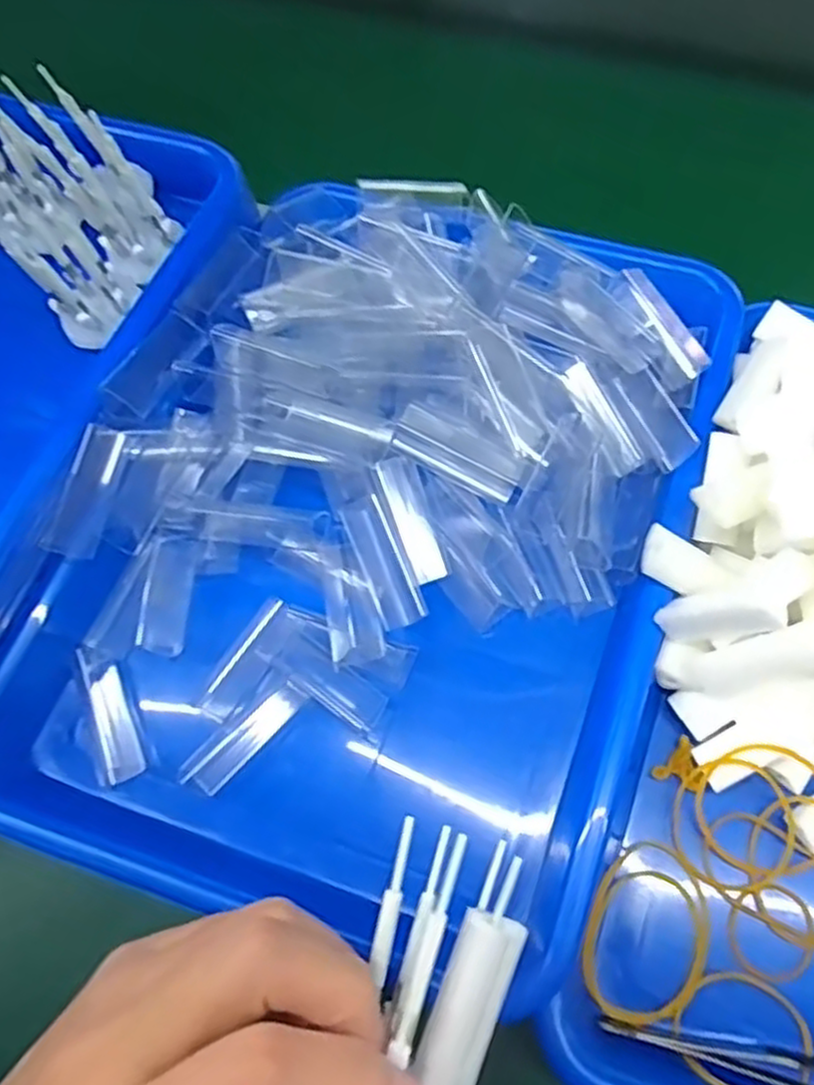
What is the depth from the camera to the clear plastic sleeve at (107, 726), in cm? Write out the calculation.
Opposite edges: (89, 650), (116, 786)
True span across the view ≈ 5.7 cm
Span in the image = sqrt((116 - 89)^2 + (786 - 650)^2) = 139 px
Focal length ≈ 750 px
Depth = focal length * true span / span in the image = 750 * 5.7 / 139 = 30.8 cm
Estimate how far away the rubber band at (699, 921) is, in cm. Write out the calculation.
Opposite edges: (645, 841), (645, 1028)
True span across the view ≈ 6.9 cm
Span in the image = 1028 - 841 = 187 px
Depth = focal length * true span / span in the image = 750 * 6.9 / 187 = 27.7 cm
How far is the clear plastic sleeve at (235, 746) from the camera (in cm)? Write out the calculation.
Opposite edges: (293, 685), (194, 784)
True span across the view ≈ 5.7 cm
Span in the image = sqrt((293 - 194)^2 + (784 - 685)^2) = 140 px
Depth = focal length * true span / span in the image = 750 * 5.7 / 140 = 30.5 cm
